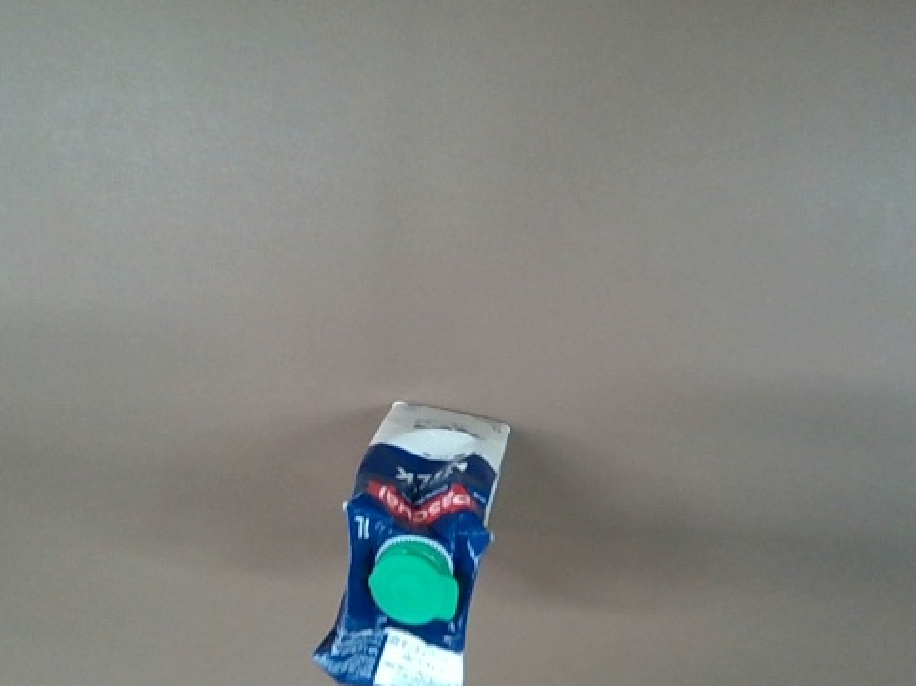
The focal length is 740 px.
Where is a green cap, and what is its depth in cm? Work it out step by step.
Location: (412, 584)
Opposite edges: (407, 538), (418, 623)
Apparent span = sqrt((418 - 407)**2 + (623 - 538)**2) = 86 px
Real span ~ 3.3 cm
Distance from the camera = focal length * real span / apparent span = 740 * 3.3 / 86 = 28.4 cm
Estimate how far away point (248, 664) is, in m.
0.526
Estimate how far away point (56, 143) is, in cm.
44.5
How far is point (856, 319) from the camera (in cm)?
42.6
